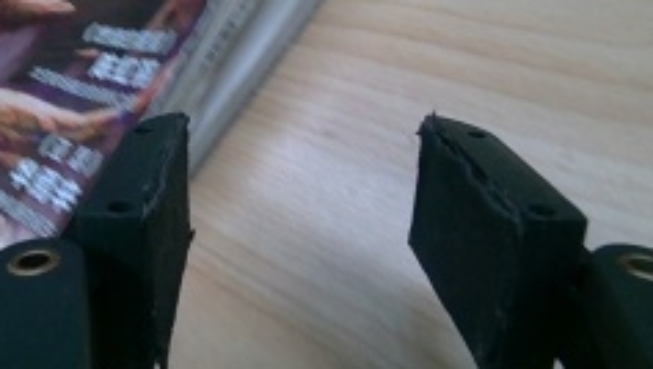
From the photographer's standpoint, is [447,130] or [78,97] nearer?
[447,130]

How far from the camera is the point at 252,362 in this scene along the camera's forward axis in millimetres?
123

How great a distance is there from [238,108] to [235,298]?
5.1 cm

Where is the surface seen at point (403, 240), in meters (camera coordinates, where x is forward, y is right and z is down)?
(0.132, 0.016, 0.012)

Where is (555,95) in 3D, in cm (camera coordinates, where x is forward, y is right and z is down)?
(14.5, 5.3, -2.1)

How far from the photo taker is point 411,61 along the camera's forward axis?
0.508 feet

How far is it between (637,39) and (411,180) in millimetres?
66

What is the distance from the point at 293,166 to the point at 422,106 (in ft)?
0.114

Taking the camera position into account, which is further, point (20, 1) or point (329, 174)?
point (20, 1)

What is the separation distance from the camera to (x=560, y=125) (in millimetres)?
141

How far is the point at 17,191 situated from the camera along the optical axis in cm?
13.5

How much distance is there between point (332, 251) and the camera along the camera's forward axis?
132 mm

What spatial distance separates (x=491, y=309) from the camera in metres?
0.080

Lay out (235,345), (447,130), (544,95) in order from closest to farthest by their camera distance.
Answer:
(447,130), (235,345), (544,95)

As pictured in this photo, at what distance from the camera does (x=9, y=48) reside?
0.161 m

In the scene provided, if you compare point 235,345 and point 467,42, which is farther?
point 467,42

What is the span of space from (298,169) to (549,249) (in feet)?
0.253

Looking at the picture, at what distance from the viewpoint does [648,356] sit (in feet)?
0.195

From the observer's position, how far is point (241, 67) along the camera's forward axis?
6.29 inches

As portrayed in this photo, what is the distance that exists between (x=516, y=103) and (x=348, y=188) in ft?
0.146

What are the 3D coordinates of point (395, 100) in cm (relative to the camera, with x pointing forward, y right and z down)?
(15.0, 1.7, -2.1)

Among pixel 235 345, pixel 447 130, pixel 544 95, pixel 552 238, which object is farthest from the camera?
pixel 544 95
